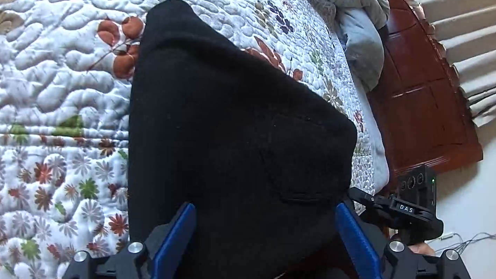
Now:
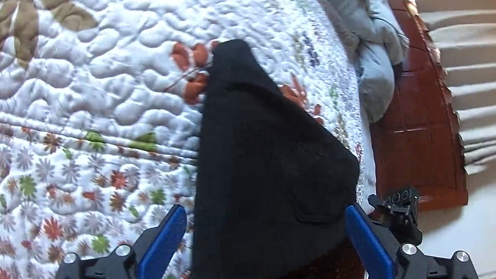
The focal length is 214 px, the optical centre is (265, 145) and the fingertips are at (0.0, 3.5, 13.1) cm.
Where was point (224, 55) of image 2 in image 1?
[155, 18]
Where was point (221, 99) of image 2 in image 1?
[151, 62]
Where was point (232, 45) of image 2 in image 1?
[164, 6]
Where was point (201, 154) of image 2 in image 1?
[133, 130]
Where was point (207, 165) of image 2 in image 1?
[139, 146]
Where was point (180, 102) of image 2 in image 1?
[108, 78]
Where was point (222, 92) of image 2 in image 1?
[151, 55]
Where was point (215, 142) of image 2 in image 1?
[148, 115]
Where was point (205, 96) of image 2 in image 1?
[137, 66]
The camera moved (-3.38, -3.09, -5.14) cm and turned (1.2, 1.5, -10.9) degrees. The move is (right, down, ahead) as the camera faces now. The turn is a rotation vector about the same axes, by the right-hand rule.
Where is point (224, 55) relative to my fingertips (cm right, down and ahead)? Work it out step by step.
In image 1: (155, 18)
Lens distortion: too large to triangulate
Estimated depth ≈ 18.3 cm
Right of the camera ≈ -3.8 cm
Down from the camera ≈ -8.3 cm
From the fingertips = (right, down, depth) − fingertips = (-3.8, -8.3, 18.3) − (0.0, 3.5, 13.1) = (-3.8, -11.8, 5.2) cm
Would the fingertips close on that exact spot? no
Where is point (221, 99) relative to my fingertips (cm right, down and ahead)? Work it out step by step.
In image 1: (151, 62)
Lens distortion: too large to triangulate
Estimated depth ≈ 17.9 cm
Right of the camera ≈ -3.8 cm
Down from the camera ≈ -4.0 cm
From the fingertips = (right, down, depth) − fingertips = (-3.8, -4.0, 17.9) − (0.0, 3.5, 13.1) = (-3.8, -7.5, 4.8) cm
Would the fingertips close on that exact spot? no
